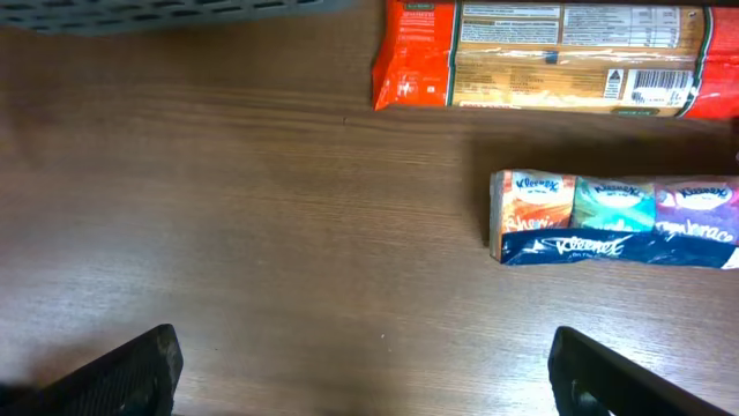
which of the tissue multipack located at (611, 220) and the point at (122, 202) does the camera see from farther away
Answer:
point at (122, 202)
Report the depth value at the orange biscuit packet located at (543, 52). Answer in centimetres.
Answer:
29.5
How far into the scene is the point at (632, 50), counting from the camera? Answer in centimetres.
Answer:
28.4
